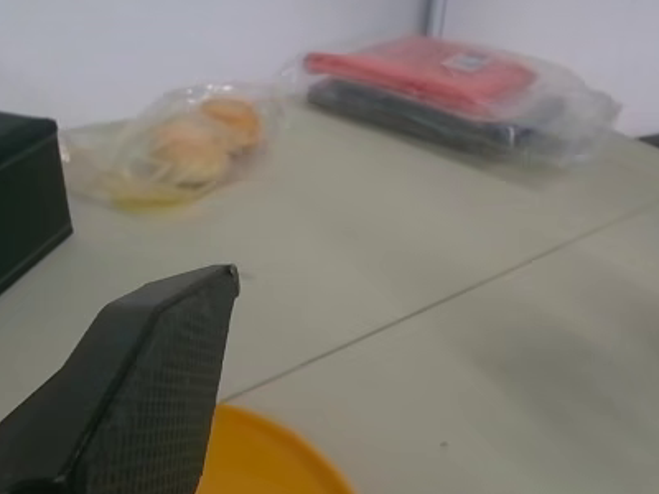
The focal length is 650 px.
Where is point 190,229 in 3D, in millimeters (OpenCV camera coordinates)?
(-102, -13, 499)

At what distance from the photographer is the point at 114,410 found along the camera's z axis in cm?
6.5

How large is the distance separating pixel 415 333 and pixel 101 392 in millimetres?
345

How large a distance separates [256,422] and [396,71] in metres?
0.473

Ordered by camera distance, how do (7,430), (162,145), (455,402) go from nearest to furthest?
(7,430) → (455,402) → (162,145)

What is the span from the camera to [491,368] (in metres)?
0.373

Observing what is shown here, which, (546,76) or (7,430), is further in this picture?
(546,76)

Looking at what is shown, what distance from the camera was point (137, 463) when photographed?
6.9 cm

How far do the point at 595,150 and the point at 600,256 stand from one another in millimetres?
197

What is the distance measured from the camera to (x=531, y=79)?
73.3 centimetres

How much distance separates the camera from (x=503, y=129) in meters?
0.611

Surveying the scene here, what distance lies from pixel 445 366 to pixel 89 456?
32.9cm

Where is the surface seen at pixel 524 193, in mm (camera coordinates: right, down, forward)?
(182, -50, 590)

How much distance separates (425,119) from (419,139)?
0.096 feet

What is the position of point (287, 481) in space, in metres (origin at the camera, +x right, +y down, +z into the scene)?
(-0.018, 0.103, 0.291)

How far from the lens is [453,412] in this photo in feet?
1.119

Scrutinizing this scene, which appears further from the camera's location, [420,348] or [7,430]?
[420,348]

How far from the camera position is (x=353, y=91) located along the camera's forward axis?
27.94 inches

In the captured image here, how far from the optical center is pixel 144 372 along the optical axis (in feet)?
0.233

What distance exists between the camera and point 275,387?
356 mm

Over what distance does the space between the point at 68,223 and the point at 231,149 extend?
0.540ft

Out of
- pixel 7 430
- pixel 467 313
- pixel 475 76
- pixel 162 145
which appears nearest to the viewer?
pixel 7 430

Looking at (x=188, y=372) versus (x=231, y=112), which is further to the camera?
(x=231, y=112)
